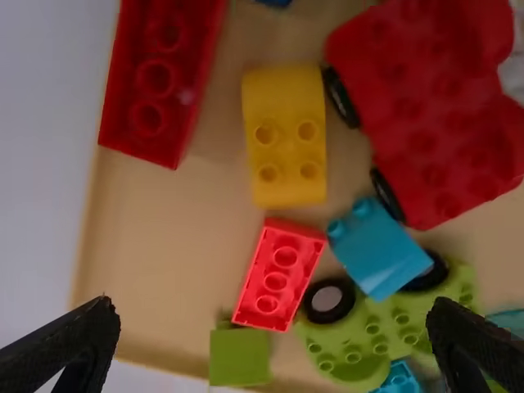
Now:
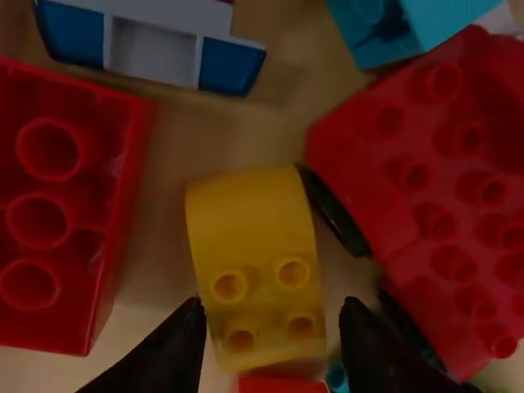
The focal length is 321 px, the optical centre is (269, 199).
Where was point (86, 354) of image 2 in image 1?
[175, 169]
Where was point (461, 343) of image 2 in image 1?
[417, 198]
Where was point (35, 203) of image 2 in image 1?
[153, 67]
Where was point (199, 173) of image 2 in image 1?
[250, 64]
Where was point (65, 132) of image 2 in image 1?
[173, 22]
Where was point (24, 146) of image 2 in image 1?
[153, 28]
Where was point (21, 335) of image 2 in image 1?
[141, 150]
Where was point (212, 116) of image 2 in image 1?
[263, 22]
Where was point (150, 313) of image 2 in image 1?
[209, 163]
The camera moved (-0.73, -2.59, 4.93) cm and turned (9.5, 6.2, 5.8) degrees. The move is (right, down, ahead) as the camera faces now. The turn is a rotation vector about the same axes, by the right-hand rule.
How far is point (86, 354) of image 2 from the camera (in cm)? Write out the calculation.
Match in image 1: (175, 169)
Lens distortion: small
Corrected for the turn = (175, 169) rotated by (-9.5, -6.2, -5.8) degrees = (136, 234)
Shift in y = 234 − 354 = -120 px
Pixels from centre = 234 − 199 = 35 px
Depth = (focal length × move down − pixels from centre × move ahead) ÷ shift = (321 × (-2.59) − 35 × 4.93) ÷ (-120) = (-831.39 − 172.55) ÷ (-120) = -1003.94 ÷ (-120) = 8.4 cm
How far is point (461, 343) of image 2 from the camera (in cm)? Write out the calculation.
Match in image 1: (417, 198)
Lens distortion: small
Corrected for the turn = (417, 198) rotated by (-9.5, -6.2, -5.8) degrees = (380, 238)
Shift in y = 238 − 343 = -105 px
Pixels from centre = 238 − 199 = 39 px
Depth = (focal length × move down − pixels from centre × move ahead) ÷ shift = (321 × (-2.59) − 39 × 4.93) ÷ (-105) = (-831.39 − 192.27) ÷ (-105) = -1023.66 ÷ (-105) = 9.7 cm
